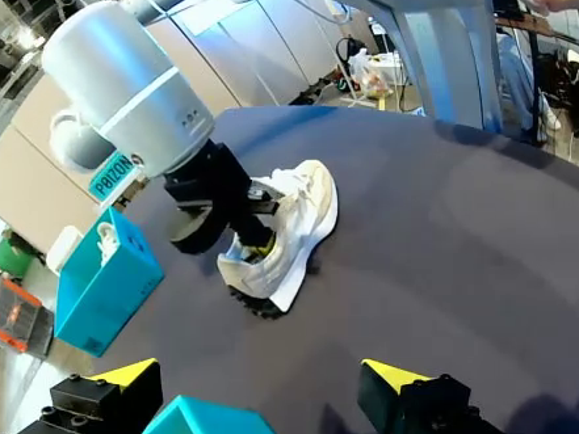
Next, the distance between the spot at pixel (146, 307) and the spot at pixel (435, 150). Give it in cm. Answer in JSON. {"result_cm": 70.4}
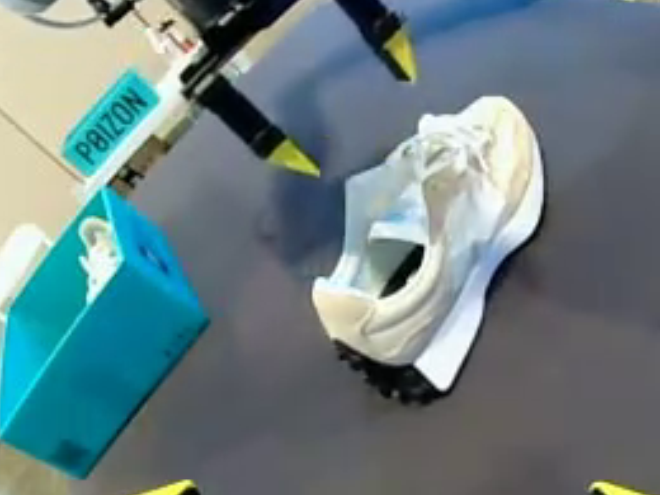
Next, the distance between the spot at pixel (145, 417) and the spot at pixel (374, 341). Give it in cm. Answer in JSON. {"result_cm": 39.7}
